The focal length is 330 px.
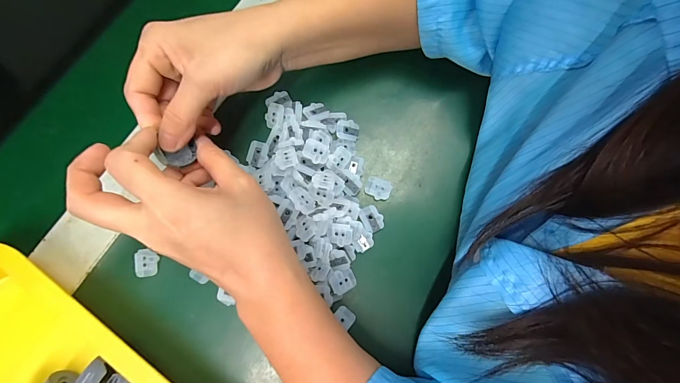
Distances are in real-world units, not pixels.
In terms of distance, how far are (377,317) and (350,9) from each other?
0.23 meters

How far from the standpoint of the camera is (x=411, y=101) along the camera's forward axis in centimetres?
29.5

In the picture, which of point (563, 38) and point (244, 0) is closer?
point (563, 38)

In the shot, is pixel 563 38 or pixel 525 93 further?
pixel 525 93

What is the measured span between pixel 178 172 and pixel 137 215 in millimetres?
55

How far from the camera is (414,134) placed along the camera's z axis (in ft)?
0.95

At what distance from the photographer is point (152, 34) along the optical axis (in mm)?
205

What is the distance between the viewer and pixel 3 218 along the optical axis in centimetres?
26.9

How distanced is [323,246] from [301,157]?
73 millimetres

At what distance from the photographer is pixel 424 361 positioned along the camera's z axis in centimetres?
21.7

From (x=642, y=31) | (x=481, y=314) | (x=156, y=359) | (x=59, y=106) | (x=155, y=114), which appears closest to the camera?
(x=642, y=31)

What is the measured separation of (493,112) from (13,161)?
0.40 metres

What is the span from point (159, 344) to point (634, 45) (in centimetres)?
35.4

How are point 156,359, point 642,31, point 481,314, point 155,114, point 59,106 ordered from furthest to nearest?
point 59,106 > point 156,359 > point 155,114 > point 481,314 > point 642,31

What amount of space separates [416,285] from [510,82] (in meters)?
0.17

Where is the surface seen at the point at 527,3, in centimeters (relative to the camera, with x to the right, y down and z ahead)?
(12.2, -12.3, 21.3)

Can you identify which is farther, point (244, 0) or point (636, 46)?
point (244, 0)

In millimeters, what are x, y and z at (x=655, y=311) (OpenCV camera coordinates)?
(134, 51, 138)

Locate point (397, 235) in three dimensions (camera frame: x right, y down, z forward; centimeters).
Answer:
(4.8, 3.7, 27.2)

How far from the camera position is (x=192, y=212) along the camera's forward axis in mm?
181

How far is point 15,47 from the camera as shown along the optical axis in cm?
83.3

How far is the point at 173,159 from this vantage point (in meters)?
0.22

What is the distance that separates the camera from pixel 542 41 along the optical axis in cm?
21.5
